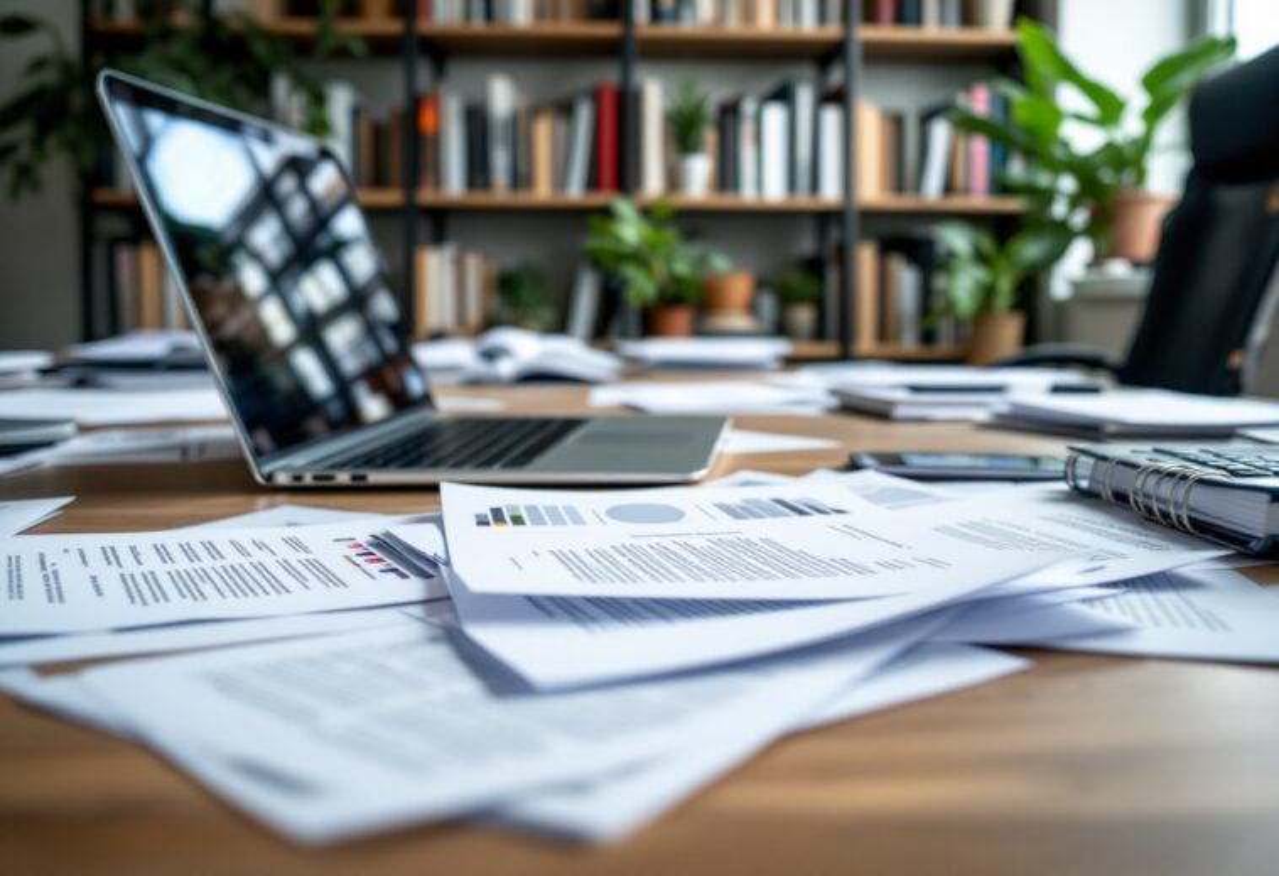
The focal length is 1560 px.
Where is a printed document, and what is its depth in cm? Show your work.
Location: (431, 726)
Edges: (127, 726), (917, 638)
Size in pixels = sqrt((917 - 127)**2 + (726 - 638)**2) = 795 px
Physical size ~ 23.1 cm
Distance = focal length * physical size / size in pixels = 1560 * 23.1 / 795 = 45.3 cm
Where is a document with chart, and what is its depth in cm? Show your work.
Location: (716, 544)
Edges: (447, 539), (1075, 549)
Size in pixels = sqrt((1075 - 447)**2 + (549 - 539)**2) = 628 px
Physical size ~ 23.5 cm
Distance = focal length * physical size / size in pixels = 1560 * 23.5 / 628 = 58.4 cm
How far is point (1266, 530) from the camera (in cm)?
59.6
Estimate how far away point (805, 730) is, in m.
0.466
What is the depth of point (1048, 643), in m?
0.521
